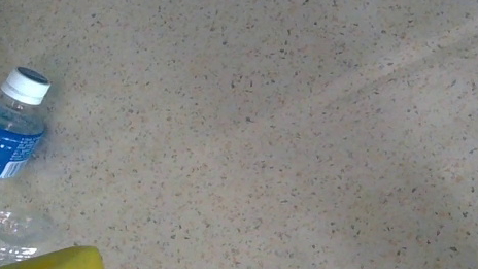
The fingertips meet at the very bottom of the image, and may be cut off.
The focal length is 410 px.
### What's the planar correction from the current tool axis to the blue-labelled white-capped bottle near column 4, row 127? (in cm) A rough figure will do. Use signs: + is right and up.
[-24, -8]

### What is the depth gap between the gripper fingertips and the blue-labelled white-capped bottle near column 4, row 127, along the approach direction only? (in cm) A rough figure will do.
22

